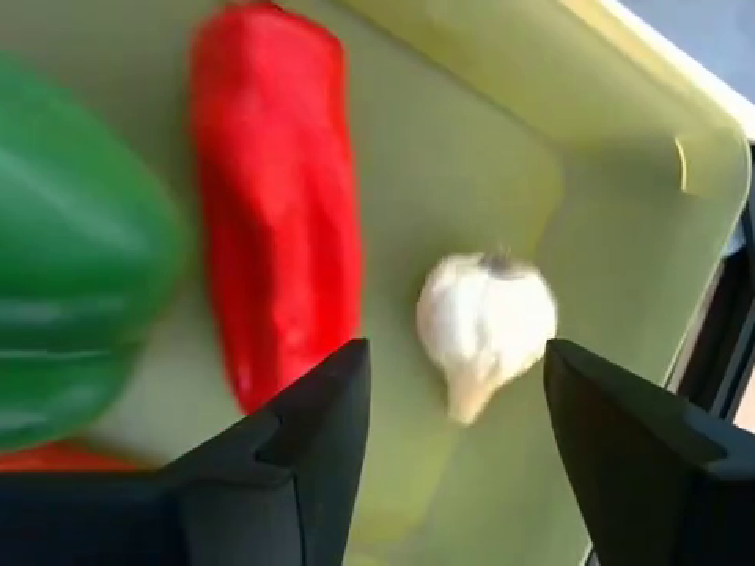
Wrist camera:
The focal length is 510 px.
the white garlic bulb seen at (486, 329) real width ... 50 mm
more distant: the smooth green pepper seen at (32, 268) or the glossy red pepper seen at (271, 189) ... the glossy red pepper
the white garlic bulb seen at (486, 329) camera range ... 170 mm
